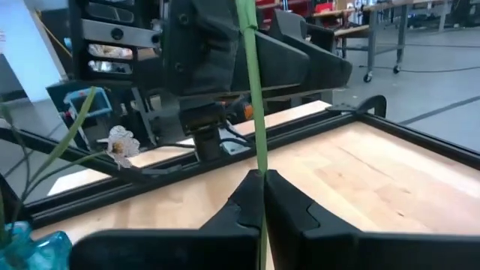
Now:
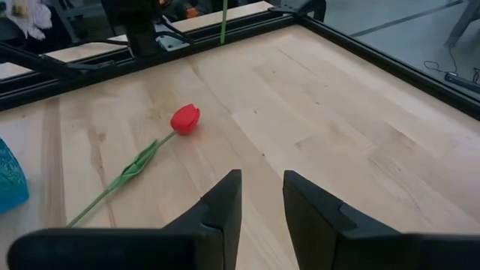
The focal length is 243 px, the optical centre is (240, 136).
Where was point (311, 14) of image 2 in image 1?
[372, 111]
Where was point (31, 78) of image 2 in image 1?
[109, 183]
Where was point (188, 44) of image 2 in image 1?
[249, 148]
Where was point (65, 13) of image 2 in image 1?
[147, 115]
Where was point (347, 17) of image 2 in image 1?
[404, 101]
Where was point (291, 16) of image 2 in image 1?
[350, 114]
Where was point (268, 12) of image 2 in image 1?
[326, 111]
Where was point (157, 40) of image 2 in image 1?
[221, 145]
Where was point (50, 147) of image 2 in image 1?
hidden
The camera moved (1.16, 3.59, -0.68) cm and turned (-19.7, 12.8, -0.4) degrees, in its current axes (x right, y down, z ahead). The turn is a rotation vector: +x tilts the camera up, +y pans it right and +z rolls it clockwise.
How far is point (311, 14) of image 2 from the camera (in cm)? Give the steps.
Same point in image 1: (372, 111)
Lens distortion: small
With the camera's turn undone = (372, 111) rotated by (19.7, -12.8, 0.4) degrees = (317, 27)
Disparity in y = 27 - 14 = 13 px
Pixels from centre = 27 - 136 = -109 px
Depth = (focal length × move down - pixels from centre × move ahead) / disparity = (243 × 3.59 - (-109) × (-0.68)) / 13 = (872.37 - 74.12) / 13 = 798.25 / 13 = 61.4 cm
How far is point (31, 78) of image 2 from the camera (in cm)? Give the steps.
Same point in image 1: (109, 183)
Lens distortion: small
With the camera's turn undone = (109, 183) rotated by (19.7, -12.8, 0.4) degrees = (29, 98)
Disparity in y = 98 - 78 = 20 px
Pixels from centre = 98 - 136 = -38 px
Depth = (focal length × move down - pixels from centre × move ahead) / disparity = (243 × 3.59 - (-38) × (-0.68)) / 20 = (872.37 - 25.84) / 20 = 846.53 / 20 = 42.3 cm
